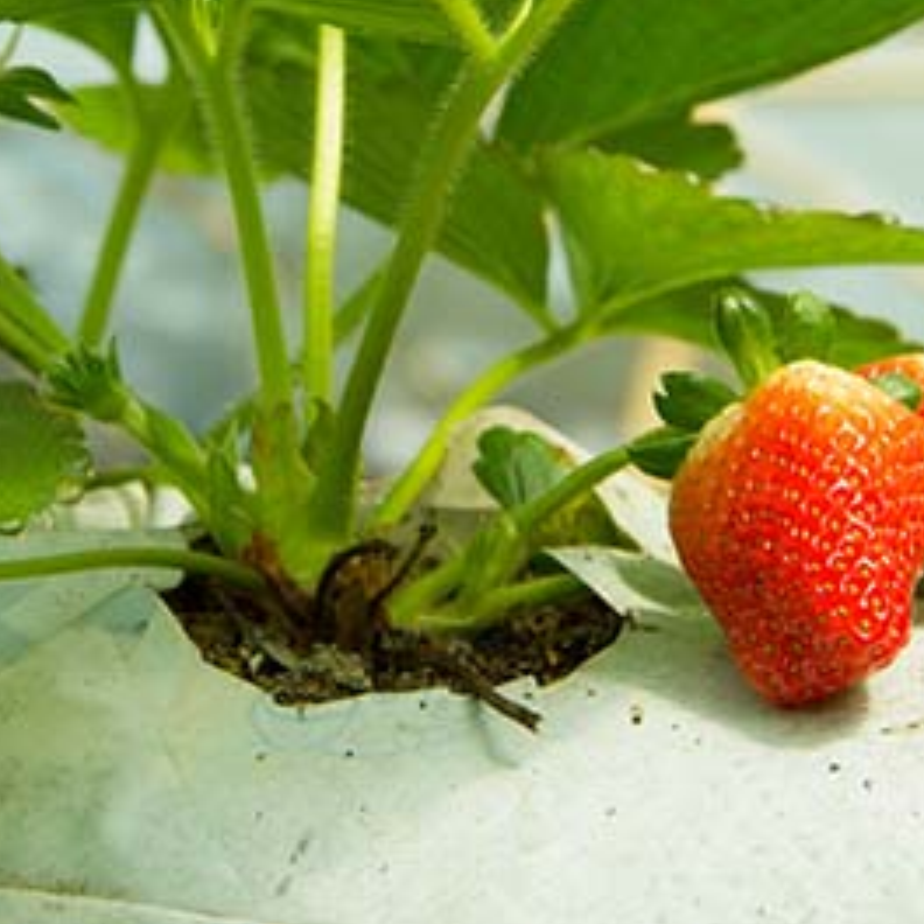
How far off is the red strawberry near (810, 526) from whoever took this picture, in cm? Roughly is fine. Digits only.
51
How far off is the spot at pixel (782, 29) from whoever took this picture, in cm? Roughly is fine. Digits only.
60
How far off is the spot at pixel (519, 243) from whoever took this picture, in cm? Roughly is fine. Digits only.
61
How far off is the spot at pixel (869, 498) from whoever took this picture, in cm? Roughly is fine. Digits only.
51
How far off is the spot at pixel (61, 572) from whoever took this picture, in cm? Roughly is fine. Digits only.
54
